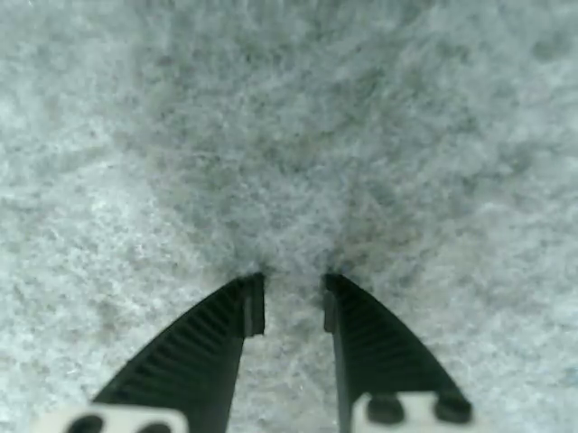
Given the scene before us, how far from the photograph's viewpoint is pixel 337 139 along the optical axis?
125mm

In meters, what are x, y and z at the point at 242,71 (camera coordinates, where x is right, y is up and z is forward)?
(-0.011, 0.040, 0.117)

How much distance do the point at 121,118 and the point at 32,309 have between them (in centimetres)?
8.6

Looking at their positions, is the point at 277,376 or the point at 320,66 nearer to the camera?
the point at 320,66

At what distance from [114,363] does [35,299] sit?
0.039 meters

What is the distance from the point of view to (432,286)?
14.4 cm

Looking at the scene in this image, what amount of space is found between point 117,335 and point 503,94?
6.12 inches

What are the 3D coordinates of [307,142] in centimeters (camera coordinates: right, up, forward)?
(0.8, 2.2, 12.6)

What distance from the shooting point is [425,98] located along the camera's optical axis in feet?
0.388

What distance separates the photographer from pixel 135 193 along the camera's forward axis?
135 millimetres

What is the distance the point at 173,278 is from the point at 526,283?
12.2 cm

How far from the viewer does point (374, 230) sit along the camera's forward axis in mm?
137

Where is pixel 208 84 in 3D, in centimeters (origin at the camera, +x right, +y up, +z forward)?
(-2.1, 3.7, 11.9)

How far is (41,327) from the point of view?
160 millimetres

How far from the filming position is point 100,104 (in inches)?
4.83

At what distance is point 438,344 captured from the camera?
0.501 ft

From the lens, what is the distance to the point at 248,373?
165 millimetres

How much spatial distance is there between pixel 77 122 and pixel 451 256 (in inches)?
4.99
